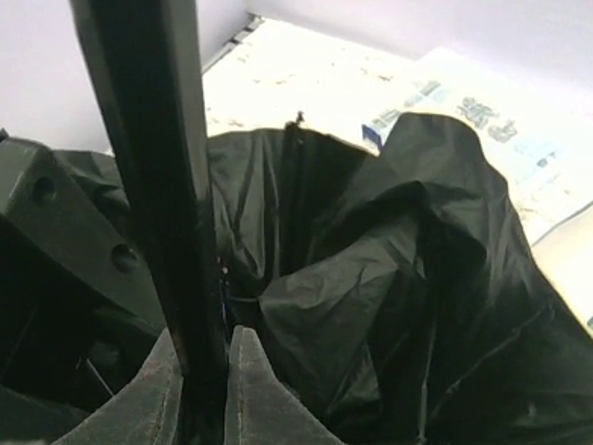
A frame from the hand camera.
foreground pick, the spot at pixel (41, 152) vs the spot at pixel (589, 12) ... The spot at pixel (41, 152).
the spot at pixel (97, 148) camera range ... 825 mm.
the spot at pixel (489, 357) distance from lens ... 321 mm.
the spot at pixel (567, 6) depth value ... 571 mm.
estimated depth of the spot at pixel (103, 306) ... 159 mm.
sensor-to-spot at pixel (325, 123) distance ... 728 mm.
